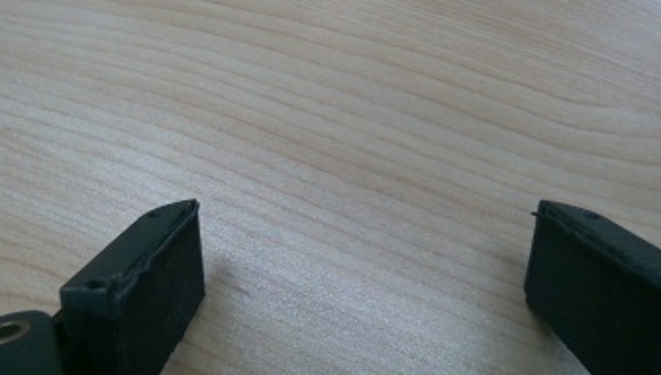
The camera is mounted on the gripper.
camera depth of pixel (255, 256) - 0.11 m
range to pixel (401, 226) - 0.12 m
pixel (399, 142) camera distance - 0.13 m
